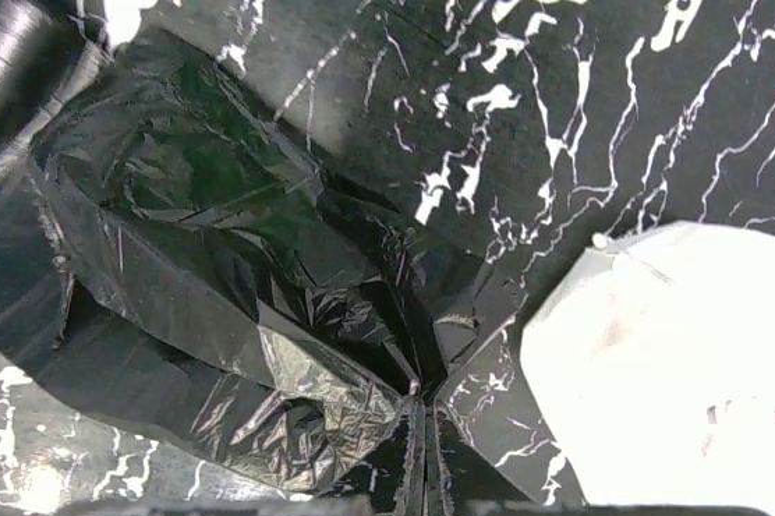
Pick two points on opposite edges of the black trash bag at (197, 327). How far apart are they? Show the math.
Physical size ≈ 14.1 cm
Edge pixels: (125, 425), (325, 156)
Size in pixels = √((325 − 125)² + (425 − 156)²) = 335 px
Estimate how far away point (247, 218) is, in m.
0.18
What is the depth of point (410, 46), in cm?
23.4
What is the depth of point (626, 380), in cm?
20.1
